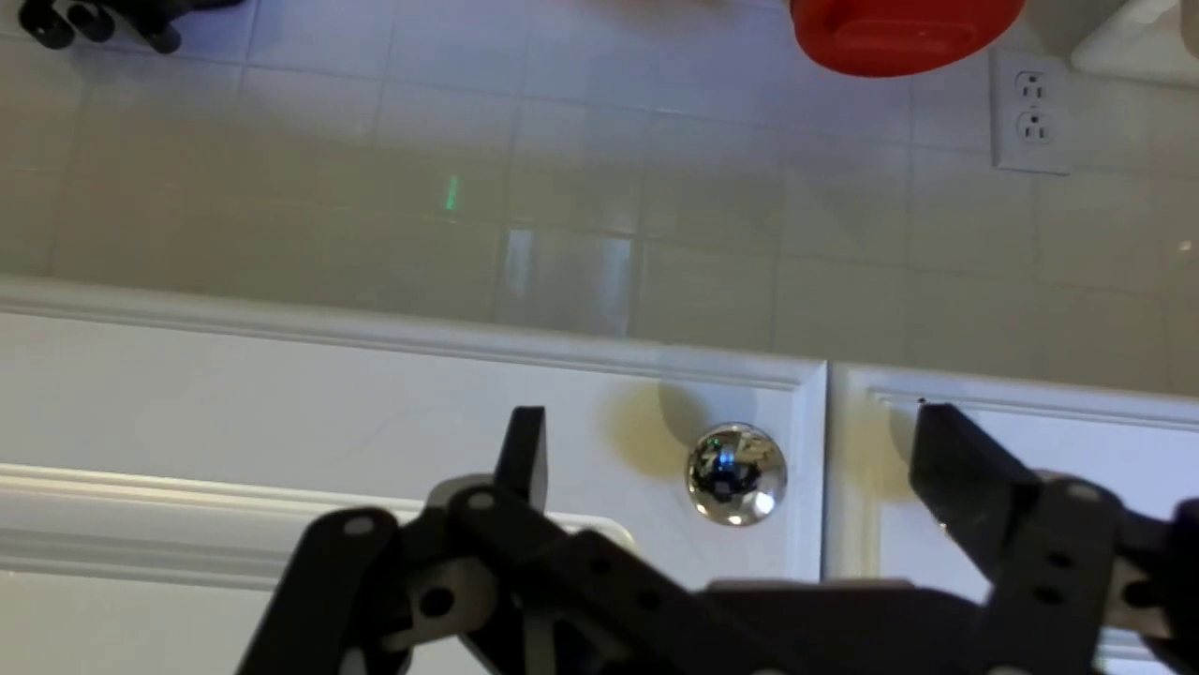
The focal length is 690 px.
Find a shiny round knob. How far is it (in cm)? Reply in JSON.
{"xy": [734, 462], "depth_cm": 22.1}
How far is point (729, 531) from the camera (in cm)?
22.6
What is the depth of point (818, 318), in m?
0.584
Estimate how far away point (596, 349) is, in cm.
23.8
